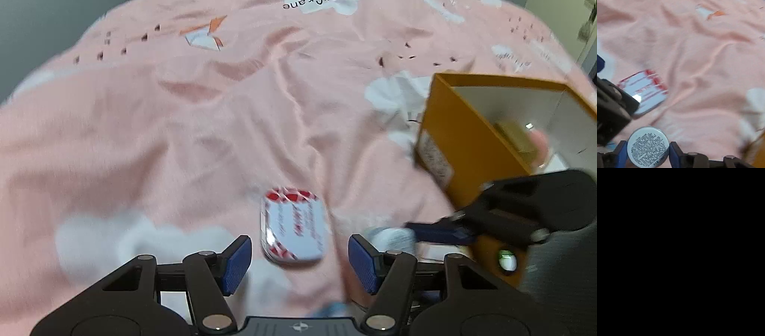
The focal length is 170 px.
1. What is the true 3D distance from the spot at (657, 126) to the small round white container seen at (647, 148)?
~8.1 centimeters
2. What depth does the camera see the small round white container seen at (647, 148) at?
~12.8 centimeters
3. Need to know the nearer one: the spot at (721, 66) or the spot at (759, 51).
the spot at (721, 66)
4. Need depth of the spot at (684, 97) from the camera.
~24.4 centimeters
